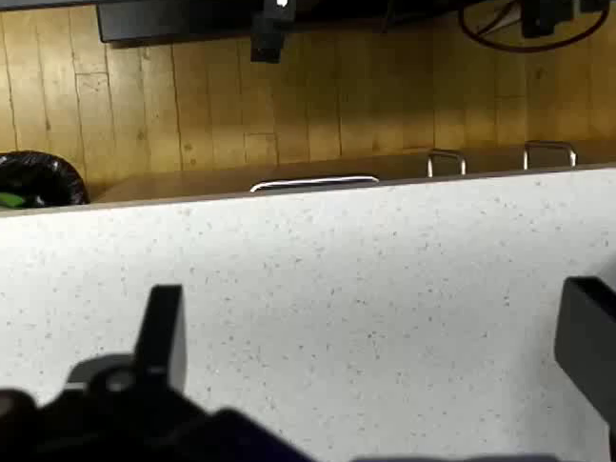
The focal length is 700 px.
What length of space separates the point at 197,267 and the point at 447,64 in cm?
107.7

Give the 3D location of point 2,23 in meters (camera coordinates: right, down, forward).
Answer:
(-0.563, -0.383, 1.243)

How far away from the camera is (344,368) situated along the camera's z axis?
441 millimetres

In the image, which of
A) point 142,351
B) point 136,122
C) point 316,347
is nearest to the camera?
point 142,351

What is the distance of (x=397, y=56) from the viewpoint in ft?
4.474

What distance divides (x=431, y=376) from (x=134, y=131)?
3.245ft

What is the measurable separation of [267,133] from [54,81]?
0.411 m

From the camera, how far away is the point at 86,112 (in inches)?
50.72

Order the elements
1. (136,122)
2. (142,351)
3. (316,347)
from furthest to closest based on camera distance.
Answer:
(136,122)
(316,347)
(142,351)

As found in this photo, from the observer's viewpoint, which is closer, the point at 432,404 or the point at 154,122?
the point at 432,404

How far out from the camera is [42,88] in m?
1.270

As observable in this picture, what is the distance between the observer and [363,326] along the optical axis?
1.438 ft

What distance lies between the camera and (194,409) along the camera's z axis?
0.103 meters

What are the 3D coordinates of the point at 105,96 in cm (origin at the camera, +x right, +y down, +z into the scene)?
(-38.3, -25.3, 128.8)

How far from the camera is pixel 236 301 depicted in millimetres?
423

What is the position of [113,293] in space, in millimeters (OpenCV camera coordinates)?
(-116, 38, 407)

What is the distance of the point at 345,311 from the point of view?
0.435 metres

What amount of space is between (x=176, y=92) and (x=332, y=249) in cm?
95.8

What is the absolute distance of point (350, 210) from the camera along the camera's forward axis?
0.426 m

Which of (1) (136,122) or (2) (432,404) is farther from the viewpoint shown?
(1) (136,122)

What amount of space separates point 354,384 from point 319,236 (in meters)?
0.098

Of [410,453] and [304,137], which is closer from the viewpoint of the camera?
[410,453]

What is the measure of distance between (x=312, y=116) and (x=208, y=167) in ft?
0.734
